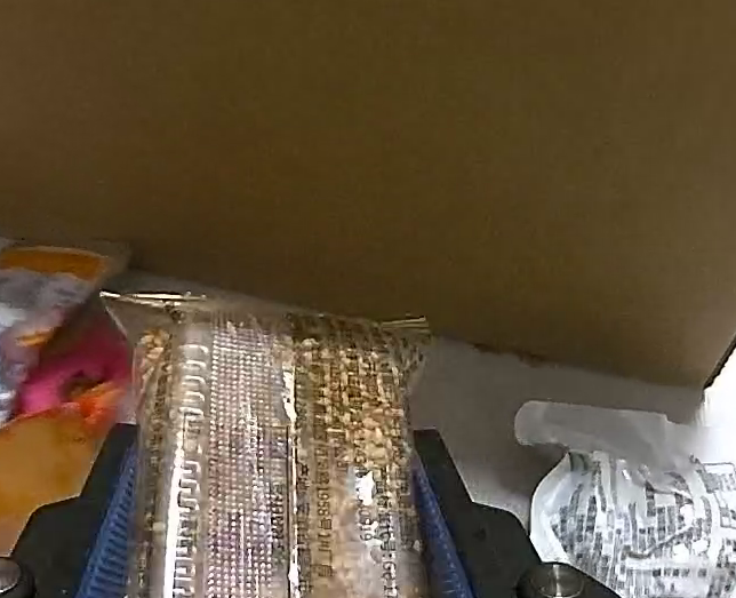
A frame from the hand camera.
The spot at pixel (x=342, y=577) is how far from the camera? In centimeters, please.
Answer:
9.4 centimeters
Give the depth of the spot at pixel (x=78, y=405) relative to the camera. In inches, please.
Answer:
6.1 inches
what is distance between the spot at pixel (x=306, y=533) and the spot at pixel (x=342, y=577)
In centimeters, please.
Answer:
0.9 centimeters
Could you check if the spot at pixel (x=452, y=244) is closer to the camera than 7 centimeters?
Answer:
No
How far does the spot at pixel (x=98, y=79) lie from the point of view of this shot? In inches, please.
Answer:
5.9 inches
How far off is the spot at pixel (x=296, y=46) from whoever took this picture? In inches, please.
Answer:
5.2 inches
